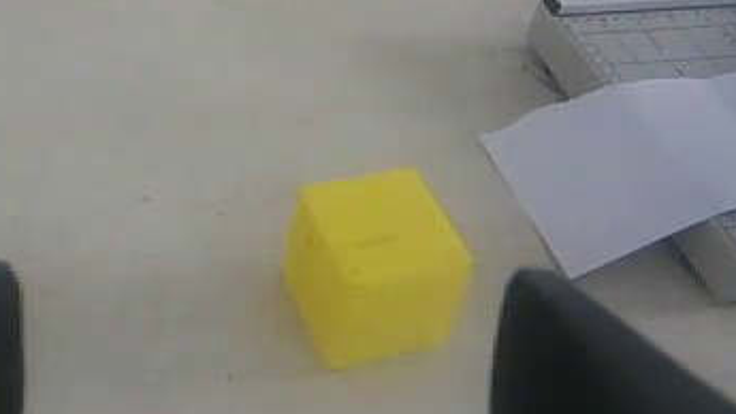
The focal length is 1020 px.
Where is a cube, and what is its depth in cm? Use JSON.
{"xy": [376, 265], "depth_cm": 44.3}
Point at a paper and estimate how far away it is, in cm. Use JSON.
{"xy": [632, 163], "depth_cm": 56.1}
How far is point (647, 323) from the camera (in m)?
0.524
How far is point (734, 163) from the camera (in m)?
0.566
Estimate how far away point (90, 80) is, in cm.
60.6
